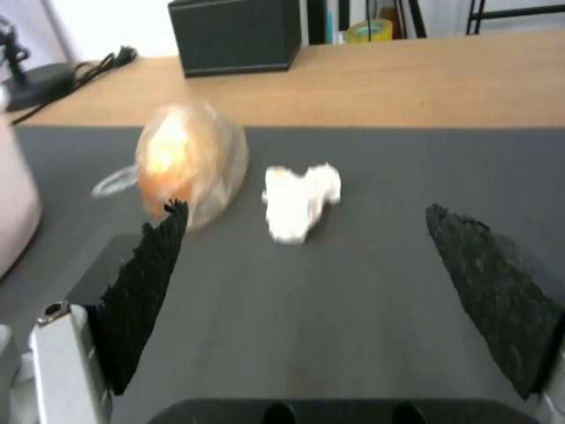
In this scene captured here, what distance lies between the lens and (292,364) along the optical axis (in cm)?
17.1

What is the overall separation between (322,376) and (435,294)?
86 mm

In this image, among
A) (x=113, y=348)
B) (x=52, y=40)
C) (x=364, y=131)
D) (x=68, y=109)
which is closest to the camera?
(x=113, y=348)

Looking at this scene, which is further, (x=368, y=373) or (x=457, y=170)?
(x=457, y=170)

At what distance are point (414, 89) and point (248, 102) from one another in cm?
22.4

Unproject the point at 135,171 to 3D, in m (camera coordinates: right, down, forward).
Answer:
(-0.160, -0.034, 0.309)

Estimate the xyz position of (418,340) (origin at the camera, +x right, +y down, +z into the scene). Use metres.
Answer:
(0.080, 0.057, 0.170)

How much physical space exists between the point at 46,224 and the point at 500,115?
480mm

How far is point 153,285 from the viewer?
0.294ft

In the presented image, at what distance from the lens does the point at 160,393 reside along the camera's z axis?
0.169m

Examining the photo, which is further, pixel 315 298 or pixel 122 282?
pixel 315 298

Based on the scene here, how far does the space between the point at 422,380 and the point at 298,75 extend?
1.246 feet

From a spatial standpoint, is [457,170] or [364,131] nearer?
[457,170]

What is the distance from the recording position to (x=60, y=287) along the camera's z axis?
0.229 meters

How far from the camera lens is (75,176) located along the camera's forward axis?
33.3 cm

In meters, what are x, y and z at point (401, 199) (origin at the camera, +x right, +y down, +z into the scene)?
(0.100, -0.008, 0.244)

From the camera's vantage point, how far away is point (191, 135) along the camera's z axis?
0.807 ft

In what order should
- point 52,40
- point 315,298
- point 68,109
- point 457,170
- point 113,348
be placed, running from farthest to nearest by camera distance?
point 52,40 → point 68,109 → point 457,170 → point 315,298 → point 113,348

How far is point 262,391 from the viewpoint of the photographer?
0.163 metres

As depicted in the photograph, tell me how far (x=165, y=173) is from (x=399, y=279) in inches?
7.63

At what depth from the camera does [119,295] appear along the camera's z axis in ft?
0.241

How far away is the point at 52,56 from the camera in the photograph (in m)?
0.739

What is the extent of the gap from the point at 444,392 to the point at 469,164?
0.175m
